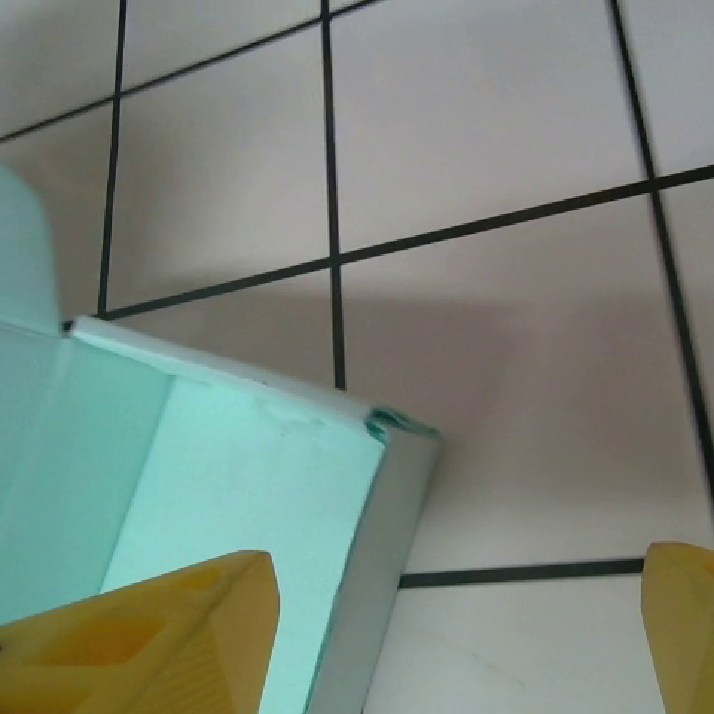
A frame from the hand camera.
Query: Looking at this frame, should the TCP go left to align with the pale mint-blue thin-card paper box @ (x=136, y=457)? Answer in JSON.
Result: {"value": true}
Query: How far away does the pale mint-blue thin-card paper box @ (x=136, y=457) sit from the point where this was shot, in centimetres? Answer in JSON.
Result: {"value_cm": 19.5}
